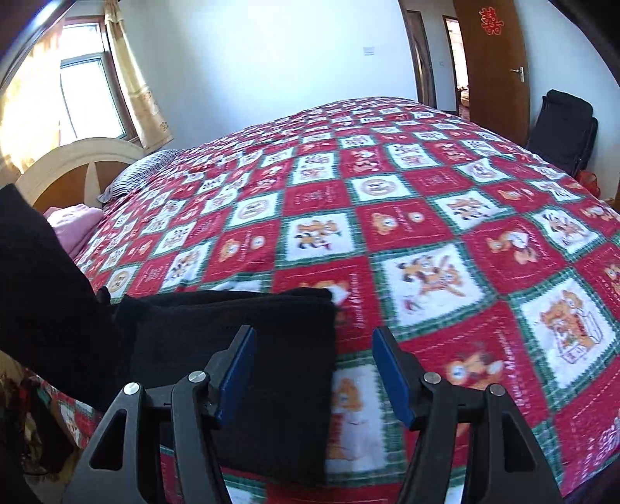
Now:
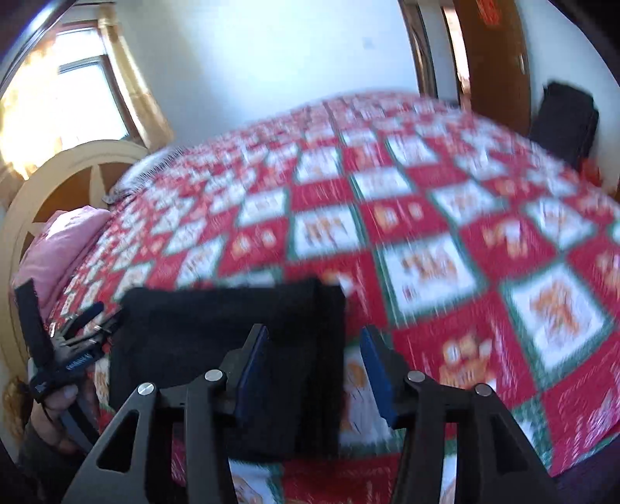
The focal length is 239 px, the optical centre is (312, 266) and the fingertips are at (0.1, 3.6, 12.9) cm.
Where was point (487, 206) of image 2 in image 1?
[491, 213]
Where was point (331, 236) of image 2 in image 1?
[324, 241]
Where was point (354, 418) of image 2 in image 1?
[346, 445]
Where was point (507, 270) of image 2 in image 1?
[515, 279]
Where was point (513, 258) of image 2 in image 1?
[521, 267]
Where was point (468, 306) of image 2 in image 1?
[474, 317]
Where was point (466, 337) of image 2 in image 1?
[473, 351]
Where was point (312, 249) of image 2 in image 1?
[304, 254]
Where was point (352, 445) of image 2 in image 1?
[343, 473]
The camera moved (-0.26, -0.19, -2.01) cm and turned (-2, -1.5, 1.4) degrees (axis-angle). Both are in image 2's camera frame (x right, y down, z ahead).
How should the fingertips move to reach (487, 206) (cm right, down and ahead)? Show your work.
Same point in image 1: (491, 213)
Lens distortion: noticeable, but triangulation still works here
Without the rotation = (491, 213) rotated by (2, 1.5, -1.4) degrees = (501, 198)
Shift in x = 501 − 487 = 14 px
Pixels from centre = 501 − 312 = 189 px
Depth = (focal length × move right − pixels from centre × move ahead) ÷ shift = (239 × (-0.26) − 189 × (-2.01)) ÷ 14 = (-62.14 − (-379.89)) ÷ 14 = 317.75 ÷ 14 = 22.7 cm
Right of the camera ≈ 21.5 cm
Down from the camera ≈ -7.4 cm
Offset = (right, down, depth) − fingertips = (21.5, -7.4, 22.7) − (0.1, 3.6, 12.9) = (21.4, -11.0, 9.8) cm
Between the fingers? no
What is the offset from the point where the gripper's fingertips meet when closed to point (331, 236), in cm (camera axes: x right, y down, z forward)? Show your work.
Same point in image 1: (324, 241)
Lens distortion: small
Without the rotation = (324, 241) rotated by (2, 1.5, -1.4) degrees = (330, 232)
Shift in y = 232 − 236 = -4 px, too small to triangulate
Estimated depth ≈ 27.6 cm
Right of the camera = (x − centre x) × depth ÷ focal length = (331 − 312) × 27.6 ÷ 239 = 2.2 cm
Down from the camera = (y − centre y) × depth ÷ focal length = (236 − 266) × 27.6 ÷ 239 = -3.5 cm
Offset = (right, down, depth) − fingertips = (2.2, -3.5, 27.6) − (0.1, 3.6, 12.9) = (2.1, -7.1, 14.7) cm
Between the fingers? no
